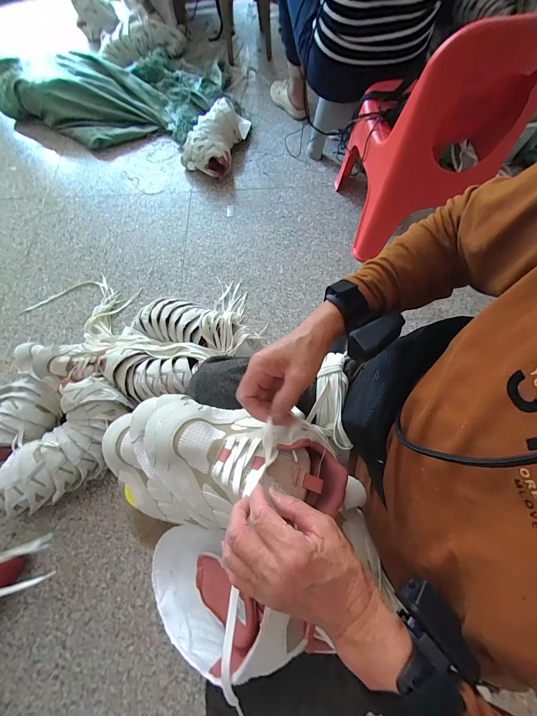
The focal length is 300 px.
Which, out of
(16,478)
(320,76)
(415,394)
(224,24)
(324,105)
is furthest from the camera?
(224,24)

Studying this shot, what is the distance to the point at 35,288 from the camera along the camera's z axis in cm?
104.8

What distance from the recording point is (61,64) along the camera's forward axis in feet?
4.116

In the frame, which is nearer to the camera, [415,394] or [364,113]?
[415,394]

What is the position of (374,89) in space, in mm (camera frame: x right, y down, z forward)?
(302, -763, 844)

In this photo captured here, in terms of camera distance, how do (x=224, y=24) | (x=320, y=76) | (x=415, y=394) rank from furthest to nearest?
1. (x=224, y=24)
2. (x=320, y=76)
3. (x=415, y=394)

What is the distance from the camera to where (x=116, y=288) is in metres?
1.042

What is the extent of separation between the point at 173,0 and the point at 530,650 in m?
2.433

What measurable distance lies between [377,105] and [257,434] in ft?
3.083

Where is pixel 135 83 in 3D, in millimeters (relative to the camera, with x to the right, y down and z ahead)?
(-574, -1182, 1278)

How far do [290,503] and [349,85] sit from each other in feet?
4.059

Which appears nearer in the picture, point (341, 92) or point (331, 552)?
point (331, 552)

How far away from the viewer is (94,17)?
1466 mm

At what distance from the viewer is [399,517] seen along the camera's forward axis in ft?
1.057

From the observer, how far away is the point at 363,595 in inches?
9.35

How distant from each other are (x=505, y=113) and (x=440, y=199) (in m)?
0.204

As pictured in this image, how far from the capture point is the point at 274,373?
323 mm

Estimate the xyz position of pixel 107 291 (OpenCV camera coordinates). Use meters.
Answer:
(-0.562, -0.233, 1.039)

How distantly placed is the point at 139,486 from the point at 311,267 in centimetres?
86.3

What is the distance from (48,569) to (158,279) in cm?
87.7

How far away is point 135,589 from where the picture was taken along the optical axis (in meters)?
0.734

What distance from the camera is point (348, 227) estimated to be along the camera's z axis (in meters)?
1.088

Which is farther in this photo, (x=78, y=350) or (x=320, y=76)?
(x=320, y=76)
